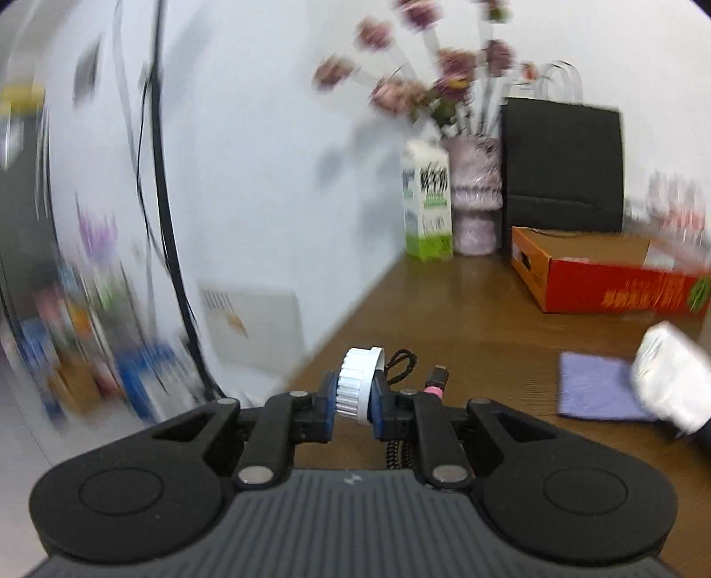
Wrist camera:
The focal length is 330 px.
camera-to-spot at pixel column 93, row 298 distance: 112.7 cm.
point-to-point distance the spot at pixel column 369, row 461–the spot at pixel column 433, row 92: 56.8 cm.
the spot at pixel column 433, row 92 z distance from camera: 49.3 cm.
